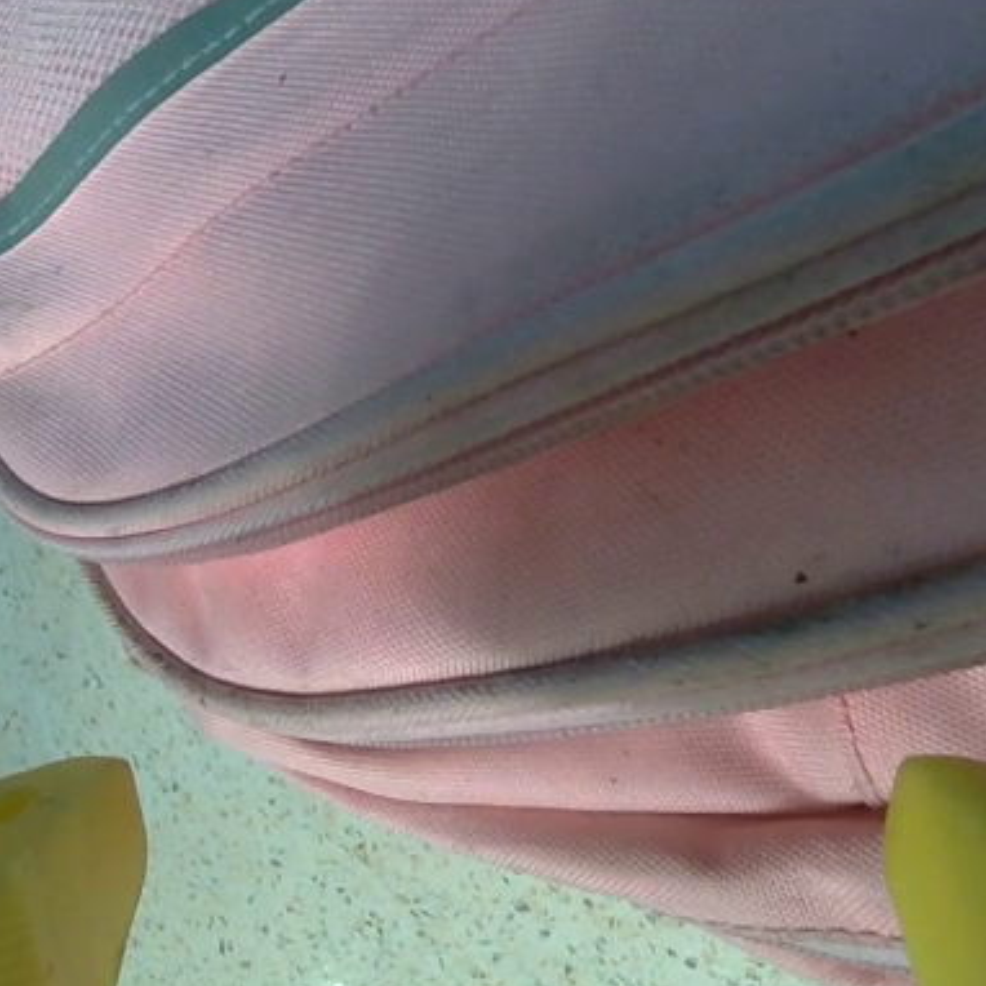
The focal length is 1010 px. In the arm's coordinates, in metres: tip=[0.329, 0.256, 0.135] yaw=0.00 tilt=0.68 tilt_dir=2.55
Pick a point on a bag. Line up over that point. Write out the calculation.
Bag: at (718, 409)
Going straight down, the gripper lands at: (637, 718)
Gap right in the picture: about 0.011 m
Gap up in the picture: about 0.036 m
Picture right, in the arm's axes = (cos(yaw), sin(yaw)) = (cos(0.00), sin(0.00)) = (1.000, 0.000)
Picture up, in the arm's axes = (-sin(yaw), cos(yaw)) = (0.000, 1.000)
Move = gap right * picture right + gap up * picture up = 0.011 * (1.000, 0.000) + 0.036 * (0.000, 1.000) = (0.011, 0.036) m
Target = tip + move = (0.329, 0.256) + (0.011, 0.036) = (0.340, 0.292) m
Length of the move = sqrt(0.011^2 + 0.036^2) = 0.038 m
Lined up already (within 0.02 m)? 0.038 >= 0.02, so no
